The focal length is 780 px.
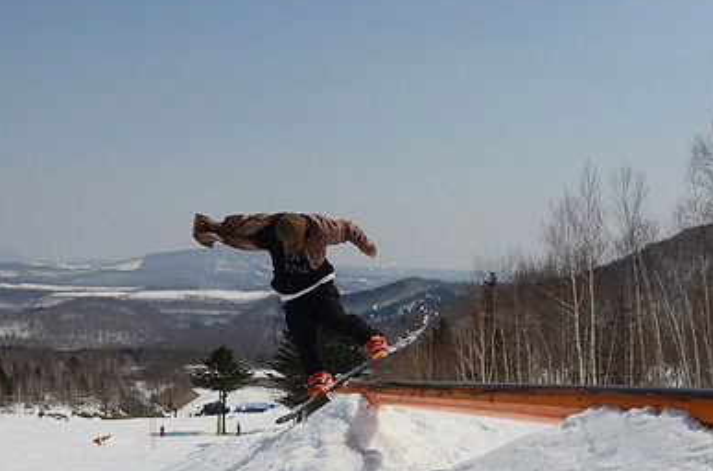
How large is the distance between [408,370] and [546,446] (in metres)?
29.5

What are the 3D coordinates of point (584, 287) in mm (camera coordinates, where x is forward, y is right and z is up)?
(28958, 8704, -2011)

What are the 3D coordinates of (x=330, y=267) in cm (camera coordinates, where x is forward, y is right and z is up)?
(751, -24, -32)

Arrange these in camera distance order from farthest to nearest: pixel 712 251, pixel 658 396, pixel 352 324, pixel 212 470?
pixel 712 251, pixel 212 470, pixel 352 324, pixel 658 396

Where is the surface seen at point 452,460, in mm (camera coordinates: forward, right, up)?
(5935, 750, -1774)

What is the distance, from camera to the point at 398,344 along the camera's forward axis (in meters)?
7.57

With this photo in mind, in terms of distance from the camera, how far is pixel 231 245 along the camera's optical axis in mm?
7345

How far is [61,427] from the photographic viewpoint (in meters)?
30.1

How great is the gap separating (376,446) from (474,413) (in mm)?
940

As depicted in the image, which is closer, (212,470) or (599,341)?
(212,470)

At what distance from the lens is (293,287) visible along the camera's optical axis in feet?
23.8

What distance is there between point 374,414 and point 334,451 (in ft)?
2.63

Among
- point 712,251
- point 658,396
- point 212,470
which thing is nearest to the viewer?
point 658,396

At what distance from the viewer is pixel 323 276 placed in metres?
7.37

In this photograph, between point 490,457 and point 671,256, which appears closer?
point 490,457

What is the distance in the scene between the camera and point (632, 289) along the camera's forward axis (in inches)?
1186

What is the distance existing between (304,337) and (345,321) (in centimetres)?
43

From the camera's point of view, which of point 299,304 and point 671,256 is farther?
point 671,256

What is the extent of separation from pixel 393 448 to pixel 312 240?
7.06 feet

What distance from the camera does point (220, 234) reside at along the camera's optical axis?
24.2 feet

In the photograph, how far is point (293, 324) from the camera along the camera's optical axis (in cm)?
727

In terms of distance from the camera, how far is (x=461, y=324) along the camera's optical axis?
40.2 meters

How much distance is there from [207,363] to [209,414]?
2050 centimetres
